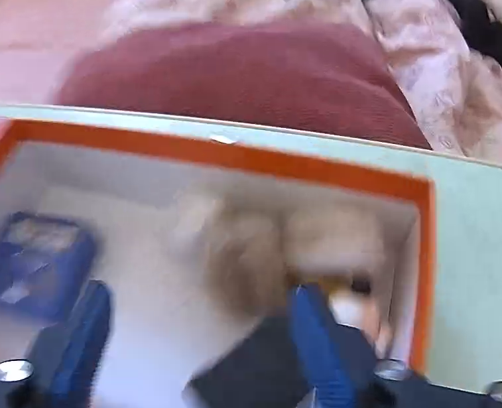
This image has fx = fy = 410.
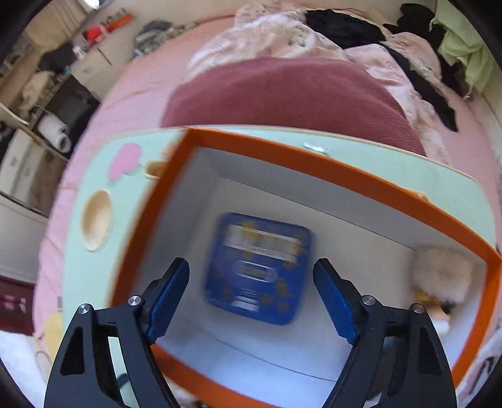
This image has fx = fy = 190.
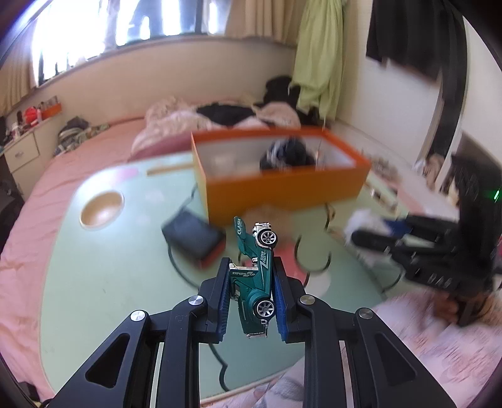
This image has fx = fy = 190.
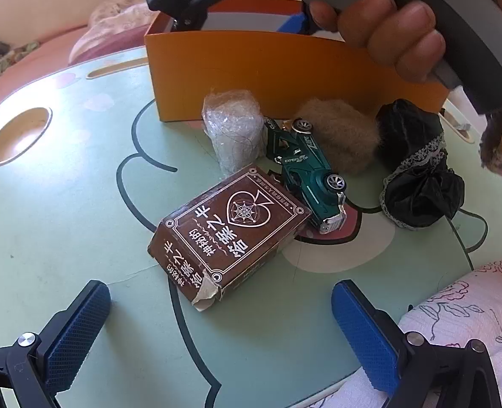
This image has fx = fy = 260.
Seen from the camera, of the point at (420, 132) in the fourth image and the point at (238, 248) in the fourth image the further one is the point at (420, 132) in the fourth image.
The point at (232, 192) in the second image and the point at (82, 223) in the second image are twenty-three centimetres apart.
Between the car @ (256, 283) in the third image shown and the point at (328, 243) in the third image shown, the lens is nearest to the car @ (256, 283) in the third image shown.
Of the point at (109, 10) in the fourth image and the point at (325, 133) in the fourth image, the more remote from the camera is the point at (109, 10) in the fourth image.
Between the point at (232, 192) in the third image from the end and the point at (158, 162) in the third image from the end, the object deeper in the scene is the point at (158, 162) in the third image from the end.
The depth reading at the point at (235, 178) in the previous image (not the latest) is seventeen centimetres.
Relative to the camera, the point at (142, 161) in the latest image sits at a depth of fifteen centimetres.
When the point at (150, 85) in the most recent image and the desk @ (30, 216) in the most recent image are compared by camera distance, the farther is the point at (150, 85) in the most recent image.
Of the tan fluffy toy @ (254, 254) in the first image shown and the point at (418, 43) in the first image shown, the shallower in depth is the tan fluffy toy @ (254, 254) in the first image shown.
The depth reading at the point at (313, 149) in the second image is fifteen centimetres.
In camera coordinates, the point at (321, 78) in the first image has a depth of thirty-one centimetres.
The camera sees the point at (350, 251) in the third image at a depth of twenty centimetres.
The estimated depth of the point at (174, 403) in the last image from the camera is eight centimetres.
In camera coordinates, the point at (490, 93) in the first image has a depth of forty-four centimetres.
